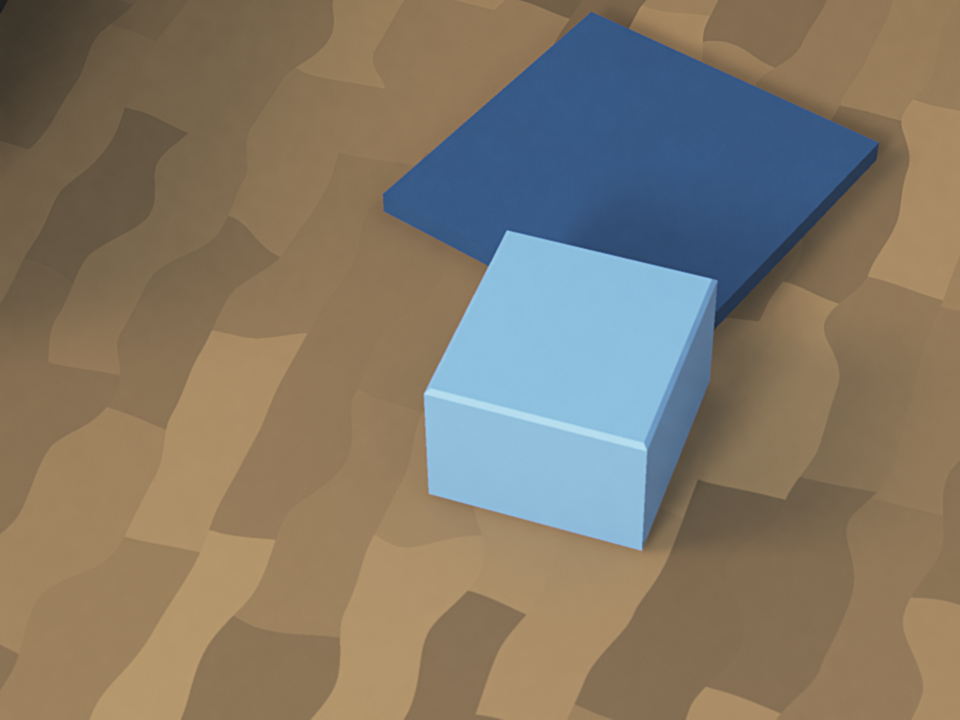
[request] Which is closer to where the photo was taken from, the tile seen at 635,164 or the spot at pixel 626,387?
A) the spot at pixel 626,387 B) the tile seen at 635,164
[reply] A) the spot at pixel 626,387
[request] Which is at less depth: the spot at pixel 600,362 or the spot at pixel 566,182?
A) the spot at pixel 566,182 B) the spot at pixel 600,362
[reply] B) the spot at pixel 600,362
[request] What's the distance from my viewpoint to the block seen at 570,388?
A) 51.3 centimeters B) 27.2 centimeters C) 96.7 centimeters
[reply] A) 51.3 centimeters
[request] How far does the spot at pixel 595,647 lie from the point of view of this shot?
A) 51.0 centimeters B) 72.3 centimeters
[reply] A) 51.0 centimeters
